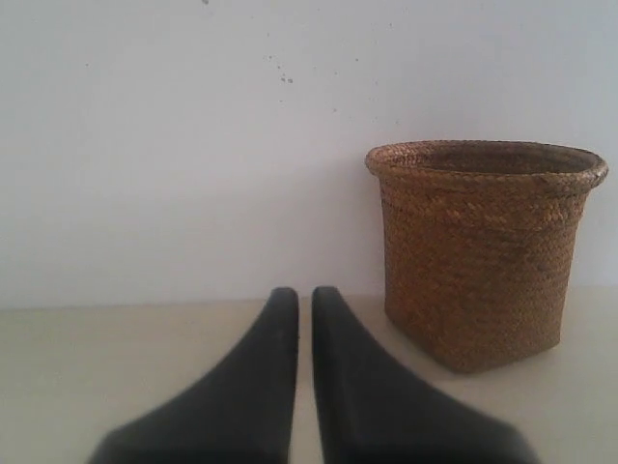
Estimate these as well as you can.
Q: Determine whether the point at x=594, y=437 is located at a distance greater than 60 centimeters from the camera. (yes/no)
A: No
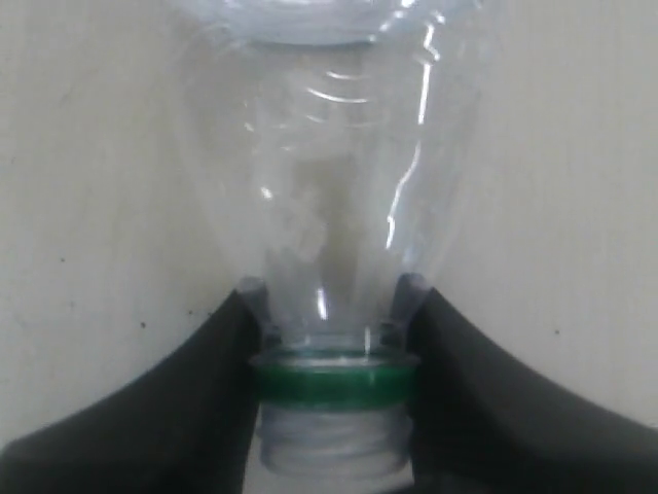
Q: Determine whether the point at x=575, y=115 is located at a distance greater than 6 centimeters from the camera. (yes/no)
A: Yes
